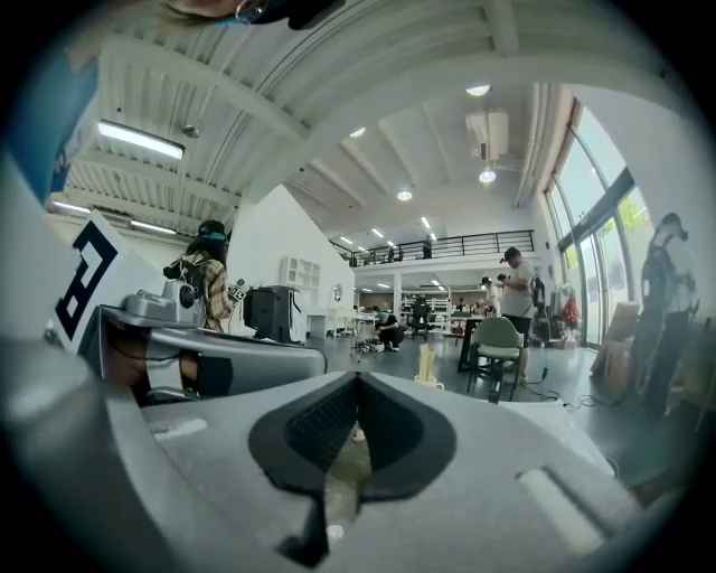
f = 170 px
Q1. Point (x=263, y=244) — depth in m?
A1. 3.14 metres.

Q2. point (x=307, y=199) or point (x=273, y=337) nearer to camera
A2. Point (x=273, y=337).

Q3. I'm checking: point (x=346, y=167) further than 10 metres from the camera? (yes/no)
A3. No.

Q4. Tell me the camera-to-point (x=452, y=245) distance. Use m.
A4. 5.98 metres.

